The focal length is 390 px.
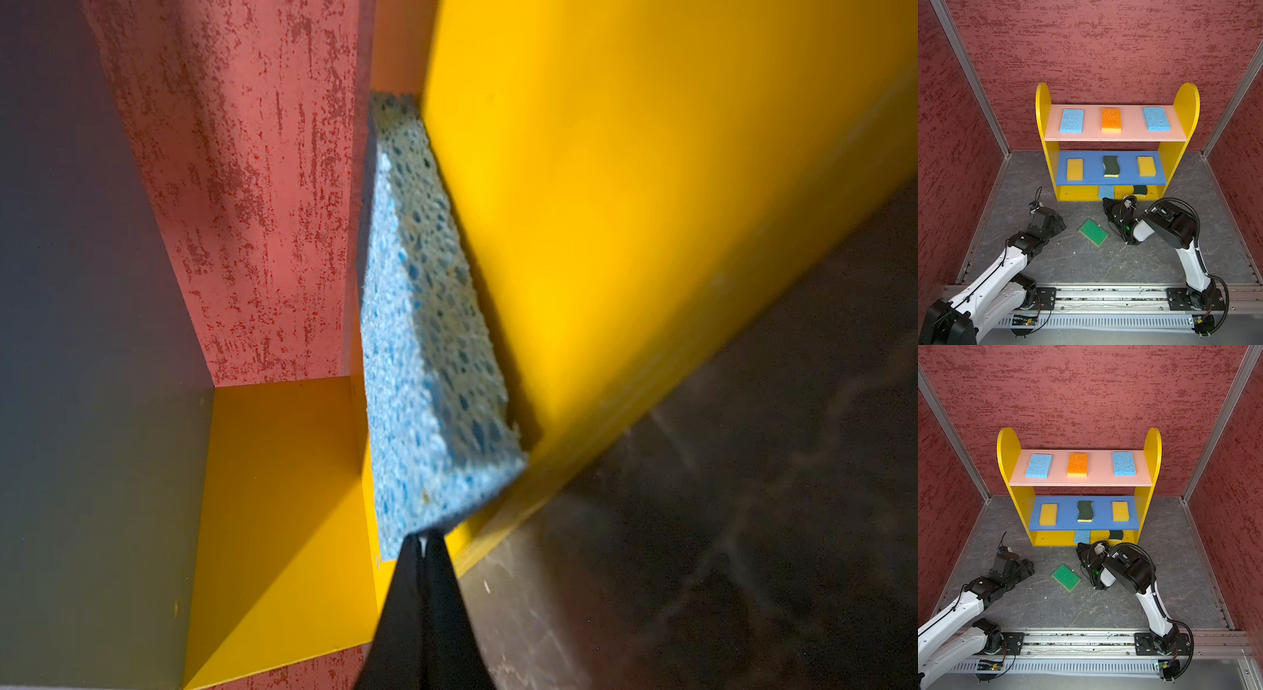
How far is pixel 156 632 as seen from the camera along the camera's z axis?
184mm

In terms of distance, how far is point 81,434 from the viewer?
0.129 m

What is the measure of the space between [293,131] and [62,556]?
0.351 metres

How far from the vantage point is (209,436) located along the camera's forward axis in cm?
29.8

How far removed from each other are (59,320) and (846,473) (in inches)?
7.57

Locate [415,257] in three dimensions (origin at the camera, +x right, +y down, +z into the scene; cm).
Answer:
(-1.0, -1.8, 8.3)

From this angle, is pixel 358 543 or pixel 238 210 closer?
pixel 358 543

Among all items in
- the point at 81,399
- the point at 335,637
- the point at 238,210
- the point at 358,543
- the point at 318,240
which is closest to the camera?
the point at 81,399

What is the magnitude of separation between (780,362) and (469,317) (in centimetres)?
4.7

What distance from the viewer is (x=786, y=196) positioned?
3.6 centimetres

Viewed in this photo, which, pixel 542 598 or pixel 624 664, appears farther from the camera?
pixel 542 598

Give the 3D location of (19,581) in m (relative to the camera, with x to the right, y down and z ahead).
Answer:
(-0.126, 0.063, 0.098)

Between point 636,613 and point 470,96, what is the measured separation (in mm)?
99

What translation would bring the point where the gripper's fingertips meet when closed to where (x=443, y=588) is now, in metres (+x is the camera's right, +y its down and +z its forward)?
(0.007, -0.005, -0.021)

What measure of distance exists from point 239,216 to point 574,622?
1.468 feet

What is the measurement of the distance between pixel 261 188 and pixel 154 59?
12.4 centimetres

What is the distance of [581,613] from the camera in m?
0.083

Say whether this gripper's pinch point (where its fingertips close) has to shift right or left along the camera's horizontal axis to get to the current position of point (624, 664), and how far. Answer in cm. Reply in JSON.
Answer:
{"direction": "right", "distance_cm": 3.9}

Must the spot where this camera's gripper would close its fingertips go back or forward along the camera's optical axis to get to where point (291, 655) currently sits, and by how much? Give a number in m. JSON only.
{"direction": "forward", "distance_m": 0.143}

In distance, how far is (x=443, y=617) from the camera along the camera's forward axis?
69 millimetres

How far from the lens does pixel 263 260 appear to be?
44.5 centimetres

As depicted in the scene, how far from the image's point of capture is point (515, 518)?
9.8 centimetres

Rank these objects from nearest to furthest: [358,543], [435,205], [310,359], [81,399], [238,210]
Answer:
1. [435,205]
2. [81,399]
3. [358,543]
4. [238,210]
5. [310,359]

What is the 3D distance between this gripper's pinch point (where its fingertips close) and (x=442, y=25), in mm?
126

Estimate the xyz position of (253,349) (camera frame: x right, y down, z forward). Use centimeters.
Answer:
(-31.4, 0.5, 55.5)

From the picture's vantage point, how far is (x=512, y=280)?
76 millimetres

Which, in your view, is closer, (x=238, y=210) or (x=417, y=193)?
(x=417, y=193)
